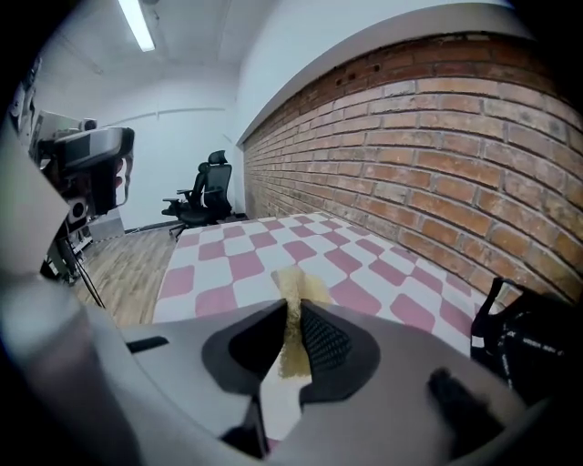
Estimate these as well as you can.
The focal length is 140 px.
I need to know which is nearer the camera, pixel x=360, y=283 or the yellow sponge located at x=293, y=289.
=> The closer one is the yellow sponge located at x=293, y=289.
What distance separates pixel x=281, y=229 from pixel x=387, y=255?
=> That's roughly 0.340 m.
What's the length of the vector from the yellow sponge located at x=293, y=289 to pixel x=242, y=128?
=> It comes to 2.093 m.
